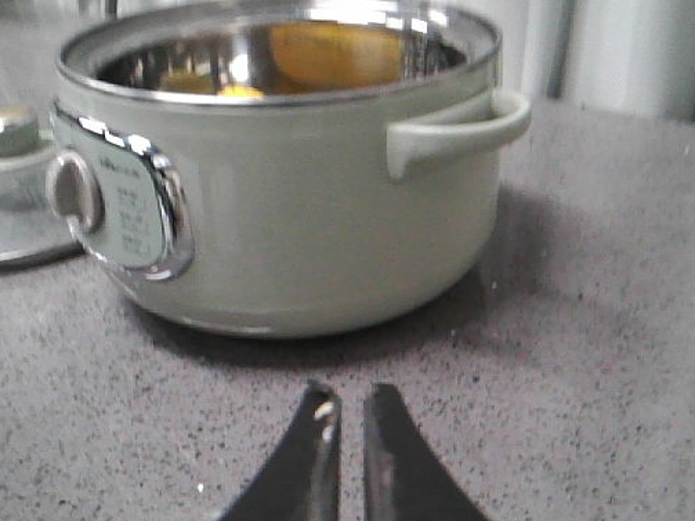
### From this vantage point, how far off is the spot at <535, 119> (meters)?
0.640 m

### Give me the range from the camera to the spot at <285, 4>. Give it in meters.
0.466 m

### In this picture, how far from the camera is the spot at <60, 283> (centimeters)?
41.4 cm

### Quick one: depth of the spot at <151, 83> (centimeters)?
41.5 cm

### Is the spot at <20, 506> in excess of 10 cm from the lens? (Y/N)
Y

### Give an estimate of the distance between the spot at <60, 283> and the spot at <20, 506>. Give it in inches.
6.6 in

